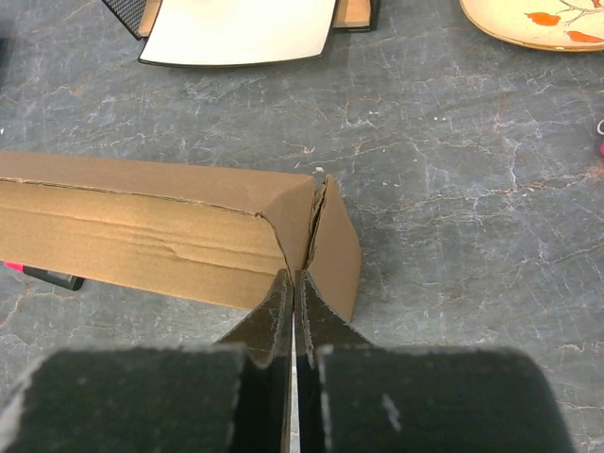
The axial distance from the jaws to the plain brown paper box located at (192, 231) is 2.4 cm.
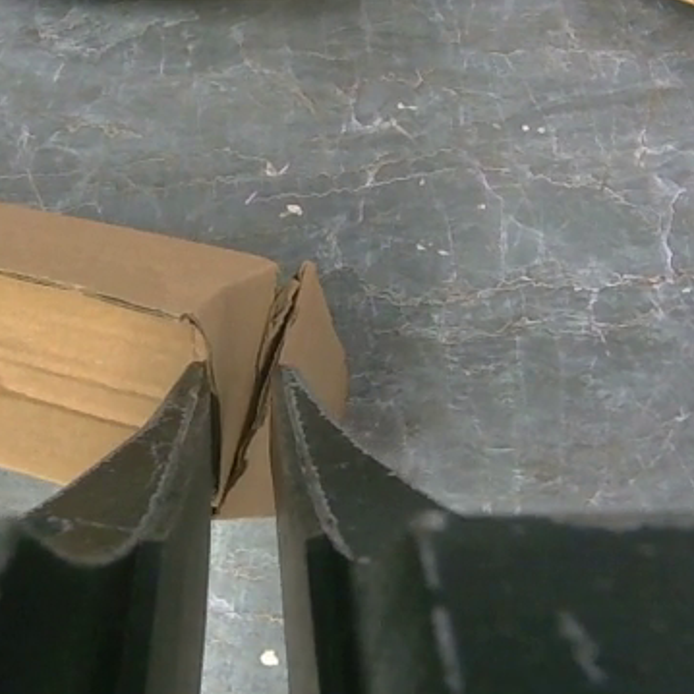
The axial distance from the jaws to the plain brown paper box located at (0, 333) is 2.5 cm.
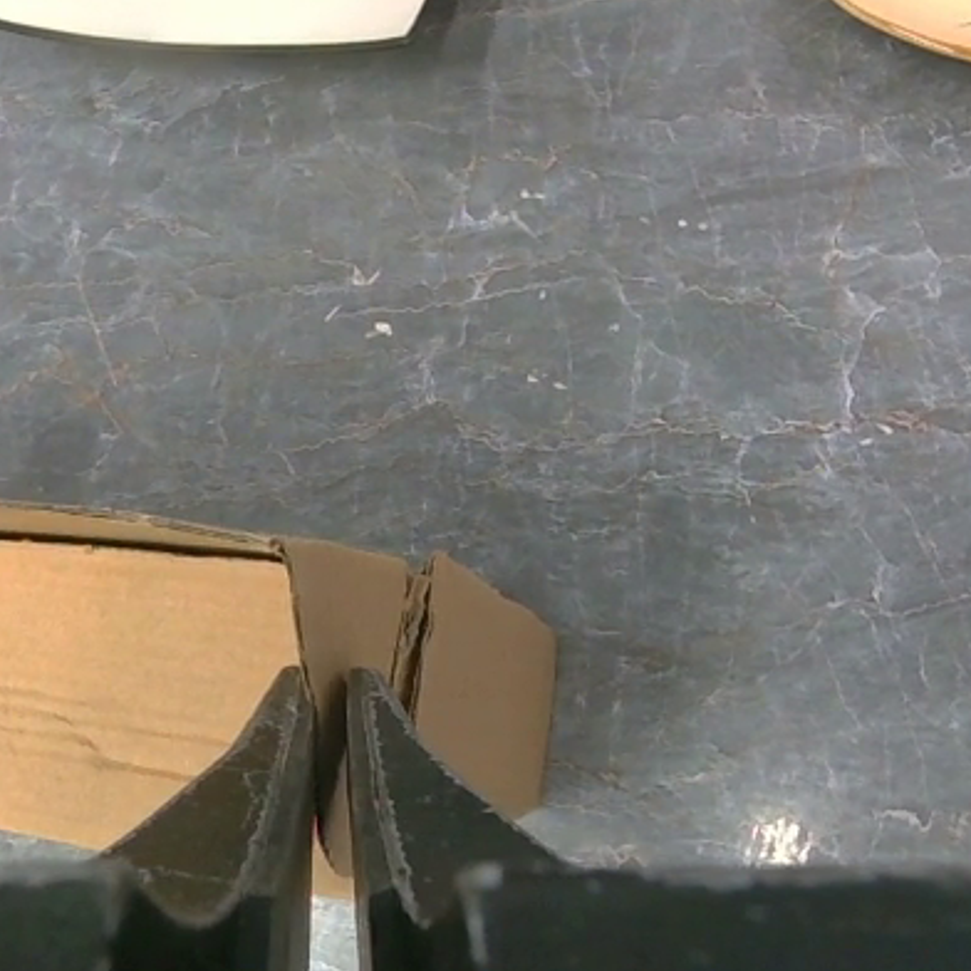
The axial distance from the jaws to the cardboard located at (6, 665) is 3.0 cm.
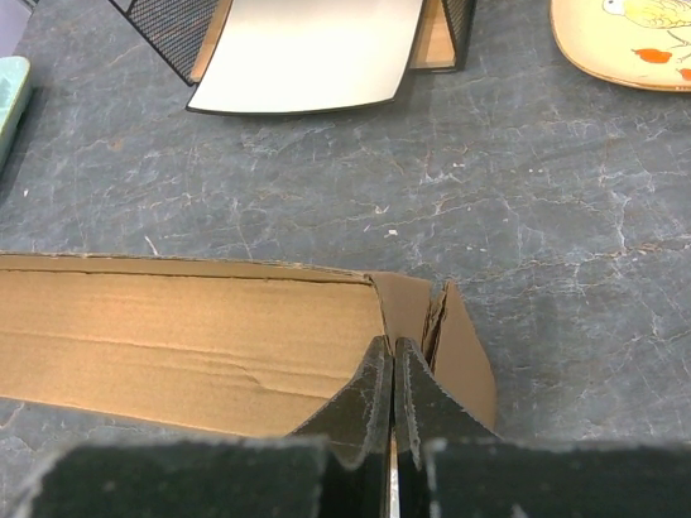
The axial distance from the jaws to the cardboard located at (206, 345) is 2.5 cm.
